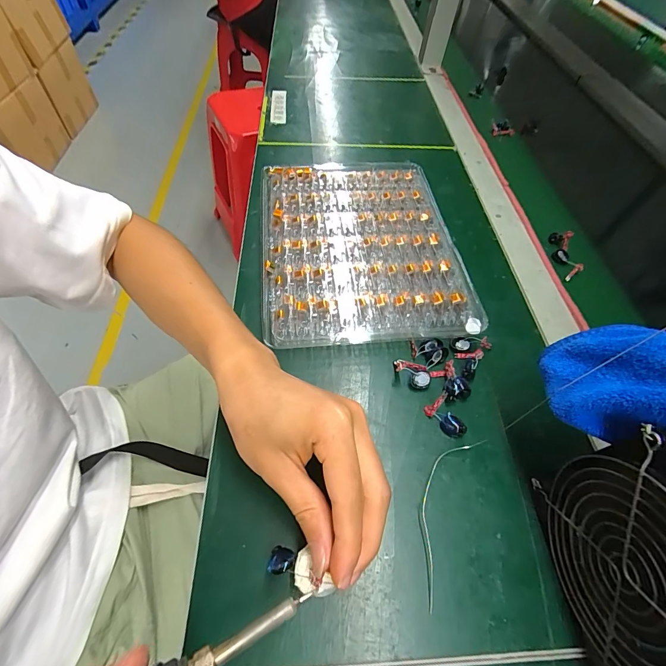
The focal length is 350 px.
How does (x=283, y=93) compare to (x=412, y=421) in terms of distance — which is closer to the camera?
(x=412, y=421)

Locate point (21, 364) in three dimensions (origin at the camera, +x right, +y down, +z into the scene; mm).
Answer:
(-256, 26, 285)

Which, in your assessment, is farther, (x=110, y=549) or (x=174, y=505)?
(x=174, y=505)

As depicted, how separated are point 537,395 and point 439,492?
0.404 ft

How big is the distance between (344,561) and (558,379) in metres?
0.171

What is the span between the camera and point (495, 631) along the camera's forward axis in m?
0.210

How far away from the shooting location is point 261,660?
7.84 inches

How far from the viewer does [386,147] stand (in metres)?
0.530

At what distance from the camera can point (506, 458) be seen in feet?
0.885

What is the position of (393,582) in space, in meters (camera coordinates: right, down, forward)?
(0.039, 0.159, 0.222)

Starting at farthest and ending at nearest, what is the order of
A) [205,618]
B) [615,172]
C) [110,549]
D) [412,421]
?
[615,172] > [110,549] > [412,421] > [205,618]

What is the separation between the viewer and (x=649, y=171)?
791mm

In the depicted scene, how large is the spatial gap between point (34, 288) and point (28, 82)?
200.5cm

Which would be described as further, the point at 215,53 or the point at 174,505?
the point at 215,53

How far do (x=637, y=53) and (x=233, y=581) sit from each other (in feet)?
4.999

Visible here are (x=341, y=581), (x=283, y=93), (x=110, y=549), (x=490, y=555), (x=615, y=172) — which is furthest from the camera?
(x=615, y=172)

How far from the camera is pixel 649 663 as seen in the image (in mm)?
167

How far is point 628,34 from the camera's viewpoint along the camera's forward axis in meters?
1.016

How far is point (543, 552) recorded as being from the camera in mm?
235

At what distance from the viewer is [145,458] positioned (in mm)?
438

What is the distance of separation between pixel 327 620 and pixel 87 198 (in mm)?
369

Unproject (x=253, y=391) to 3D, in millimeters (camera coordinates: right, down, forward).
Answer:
(-50, 37, 217)

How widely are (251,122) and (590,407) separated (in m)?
1.240
